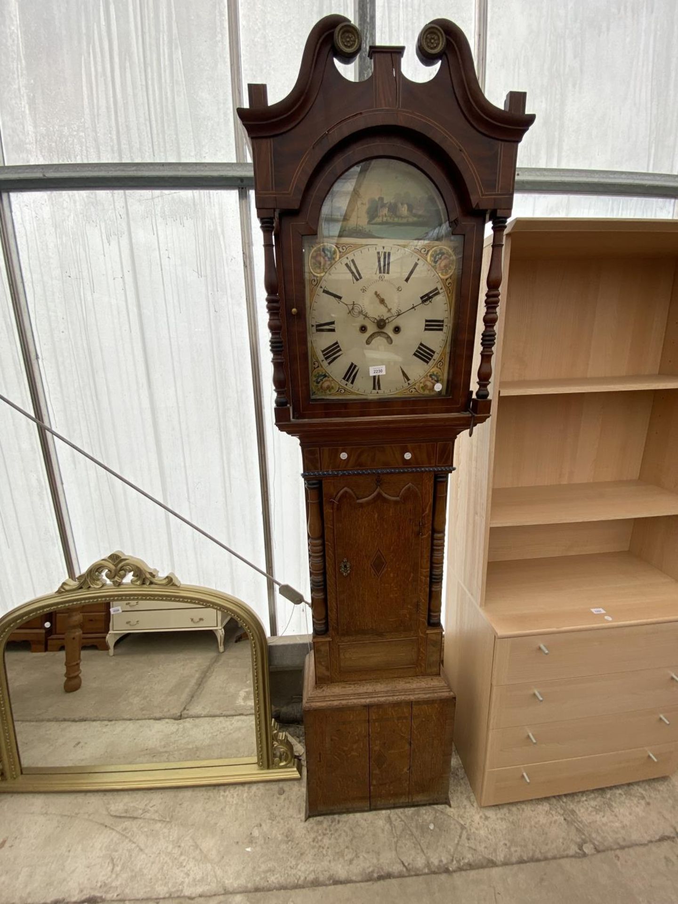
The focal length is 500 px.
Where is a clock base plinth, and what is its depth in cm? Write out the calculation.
Pixel: (376, 743)
Opposite edges: (307, 752), (452, 732)
Span in pixels = sqrt((452 - 307)**2 + (752 - 732)**2) = 146 px
True span ~ 47.2 cm
Distance from the camera = focal length * true span / span in pixels = 500 * 47.2 / 146 = 161.6 cm
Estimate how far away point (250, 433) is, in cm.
192.6
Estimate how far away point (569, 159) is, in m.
1.807
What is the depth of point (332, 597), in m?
1.486
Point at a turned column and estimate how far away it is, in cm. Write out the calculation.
Pixel: (274, 313)
Opposite edges: (267, 217), (281, 407)
Span in pixels = sqrt((281 - 267)**2 + (407 - 217)**2) = 191 px
True span ~ 46.1 cm
Distance from the camera = focal length * true span / span in pixels = 500 * 46.1 / 191 = 120.7 cm
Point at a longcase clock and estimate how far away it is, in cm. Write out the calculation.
Pixel: (379, 379)
Opposite edges: (373, 807), (384, 48)
Span in pixels = sqrt((384 - 373)**2 + (807 - 48)**2) = 759 px
True span ~ 199.5 cm
Distance from the camera = focal length * true span / span in pixels = 500 * 199.5 / 759 = 131.4 cm
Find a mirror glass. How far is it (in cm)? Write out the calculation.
Pixel: (133, 687)
Opposite edges: (10, 692), (252, 683)
Span in pixels = sqrt((252 - 10)**2 + (692 - 683)**2) = 242 px
True span ~ 92.2 cm
Distance from the camera = focal length * true span / span in pixels = 500 * 92.2 / 242 = 190.5 cm
